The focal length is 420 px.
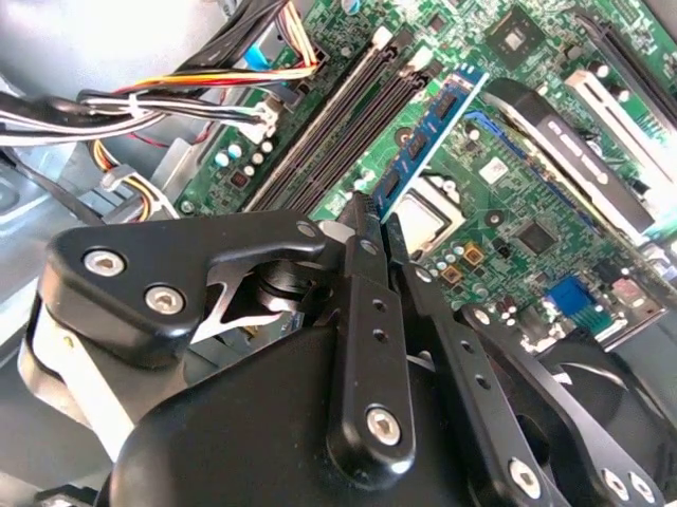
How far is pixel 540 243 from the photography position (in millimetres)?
261

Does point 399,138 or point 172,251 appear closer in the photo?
point 172,251

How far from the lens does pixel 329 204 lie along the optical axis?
0.259m

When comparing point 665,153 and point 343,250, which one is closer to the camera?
point 343,250

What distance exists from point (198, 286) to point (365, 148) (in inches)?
6.81

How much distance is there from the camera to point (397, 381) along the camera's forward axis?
0.249ft

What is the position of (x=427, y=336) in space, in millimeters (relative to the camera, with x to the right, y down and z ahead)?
(22, 21, 102)

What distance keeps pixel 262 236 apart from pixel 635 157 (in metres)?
0.218

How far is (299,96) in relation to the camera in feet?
0.675

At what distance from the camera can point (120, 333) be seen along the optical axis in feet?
0.228

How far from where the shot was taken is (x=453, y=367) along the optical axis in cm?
8.8

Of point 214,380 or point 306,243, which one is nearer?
point 214,380

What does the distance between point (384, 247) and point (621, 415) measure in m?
0.147

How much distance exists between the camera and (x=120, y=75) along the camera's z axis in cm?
24.4

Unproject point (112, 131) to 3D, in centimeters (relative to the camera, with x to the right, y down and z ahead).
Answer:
(-10.2, -5.4, 18.8)

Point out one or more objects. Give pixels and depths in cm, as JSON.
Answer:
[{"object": "ram", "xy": [434, 131], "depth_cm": 15.5}]

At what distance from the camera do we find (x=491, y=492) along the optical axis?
0.213 feet

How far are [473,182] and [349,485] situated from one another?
21.4cm
